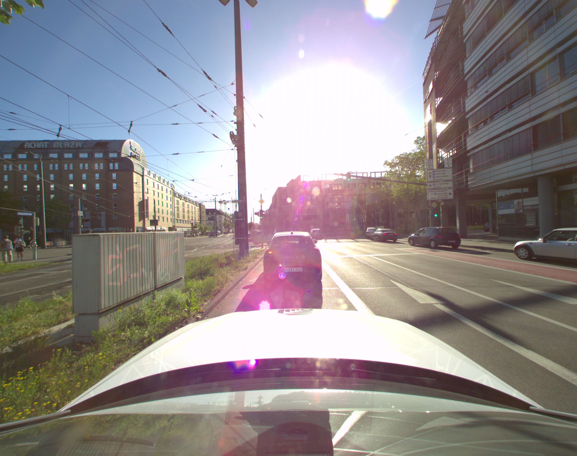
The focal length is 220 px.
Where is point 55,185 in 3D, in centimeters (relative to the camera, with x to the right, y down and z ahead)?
(-6428, -1102, 5855)

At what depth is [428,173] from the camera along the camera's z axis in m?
20.3

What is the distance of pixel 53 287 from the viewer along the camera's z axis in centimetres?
720

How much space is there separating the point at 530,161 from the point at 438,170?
6944 mm

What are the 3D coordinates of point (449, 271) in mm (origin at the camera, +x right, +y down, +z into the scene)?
(5218, 1482, 7186)

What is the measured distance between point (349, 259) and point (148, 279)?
832 centimetres

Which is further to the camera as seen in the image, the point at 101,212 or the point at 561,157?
the point at 101,212

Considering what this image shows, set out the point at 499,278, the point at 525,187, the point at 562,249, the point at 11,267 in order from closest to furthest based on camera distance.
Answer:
the point at 499,278
the point at 562,249
the point at 11,267
the point at 525,187

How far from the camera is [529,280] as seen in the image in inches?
234

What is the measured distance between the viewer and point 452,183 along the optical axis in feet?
78.5

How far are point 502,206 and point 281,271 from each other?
22.1 meters

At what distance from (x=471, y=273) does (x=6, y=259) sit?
1028 inches

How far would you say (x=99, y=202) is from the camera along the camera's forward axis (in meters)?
59.0

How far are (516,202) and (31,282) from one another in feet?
94.6

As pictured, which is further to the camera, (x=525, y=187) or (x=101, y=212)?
(x=101, y=212)

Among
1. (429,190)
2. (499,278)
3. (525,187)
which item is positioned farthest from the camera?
(429,190)

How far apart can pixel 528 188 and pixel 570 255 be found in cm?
1110

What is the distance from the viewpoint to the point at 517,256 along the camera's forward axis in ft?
33.4

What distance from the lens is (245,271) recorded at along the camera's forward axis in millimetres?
7351

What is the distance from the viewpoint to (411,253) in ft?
39.5

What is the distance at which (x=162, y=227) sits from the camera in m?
77.9

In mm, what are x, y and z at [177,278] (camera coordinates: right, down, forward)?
(-2619, 1160, 4939)
